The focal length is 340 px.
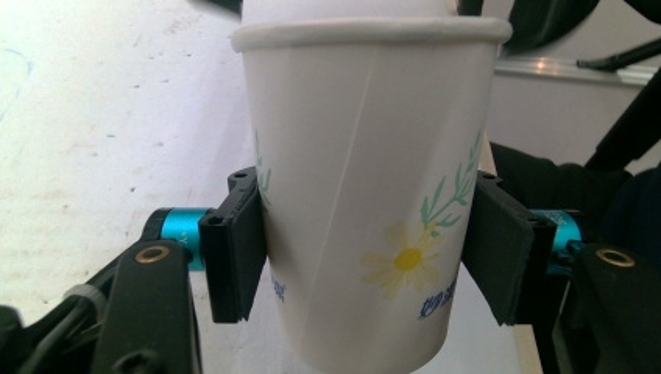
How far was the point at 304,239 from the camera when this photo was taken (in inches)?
3.01

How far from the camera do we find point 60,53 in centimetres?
24.6

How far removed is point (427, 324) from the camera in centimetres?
8.6

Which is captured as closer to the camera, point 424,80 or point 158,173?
point 424,80

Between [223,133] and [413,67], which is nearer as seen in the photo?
[413,67]

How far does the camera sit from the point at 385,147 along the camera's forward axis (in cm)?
6.5

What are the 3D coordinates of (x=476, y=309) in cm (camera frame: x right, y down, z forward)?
(6.8, 5.7, 15.8)

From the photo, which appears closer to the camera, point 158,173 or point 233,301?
point 233,301

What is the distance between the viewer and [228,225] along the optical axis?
0.07 meters

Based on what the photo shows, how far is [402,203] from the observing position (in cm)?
7.0

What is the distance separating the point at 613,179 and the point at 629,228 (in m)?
0.08

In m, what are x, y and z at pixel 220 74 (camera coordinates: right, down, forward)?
(-0.076, -0.078, 0.234)

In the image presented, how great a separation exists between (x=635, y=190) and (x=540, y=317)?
287 millimetres

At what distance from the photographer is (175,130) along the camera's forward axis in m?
0.21

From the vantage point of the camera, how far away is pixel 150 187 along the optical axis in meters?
0.19

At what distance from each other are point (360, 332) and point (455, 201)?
0.04m

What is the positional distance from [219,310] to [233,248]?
0.66 inches

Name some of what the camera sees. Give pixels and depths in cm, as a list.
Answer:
- held cup (367, 194): 6.9 cm
